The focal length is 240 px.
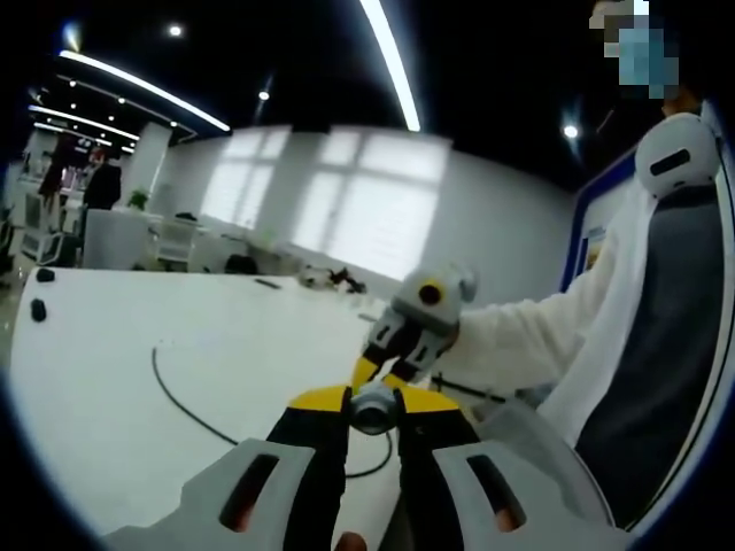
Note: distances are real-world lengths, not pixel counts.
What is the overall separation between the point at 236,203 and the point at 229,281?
2696 millimetres

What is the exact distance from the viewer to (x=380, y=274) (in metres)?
2.634

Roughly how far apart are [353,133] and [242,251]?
202.7cm

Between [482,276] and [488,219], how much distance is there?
1.952 ft

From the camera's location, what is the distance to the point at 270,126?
3052 mm

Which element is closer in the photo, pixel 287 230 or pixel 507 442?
pixel 507 442

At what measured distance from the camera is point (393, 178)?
2.569m

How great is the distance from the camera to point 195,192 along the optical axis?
3488 mm

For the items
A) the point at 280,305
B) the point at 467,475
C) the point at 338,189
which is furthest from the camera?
the point at 338,189

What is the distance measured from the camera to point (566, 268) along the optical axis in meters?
1.900

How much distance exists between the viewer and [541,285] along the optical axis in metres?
2.112

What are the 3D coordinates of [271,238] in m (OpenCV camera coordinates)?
(-1.305, -0.524, 2.988)

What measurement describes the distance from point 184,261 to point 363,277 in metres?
2.240

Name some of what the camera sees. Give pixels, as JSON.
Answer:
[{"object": "small grey cable gland", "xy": [373, 408]}]

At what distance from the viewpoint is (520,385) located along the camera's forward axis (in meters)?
0.318

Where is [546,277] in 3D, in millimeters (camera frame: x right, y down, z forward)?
(1854, -8, 2092)

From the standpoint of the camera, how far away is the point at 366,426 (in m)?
0.092

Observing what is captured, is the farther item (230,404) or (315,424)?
(230,404)
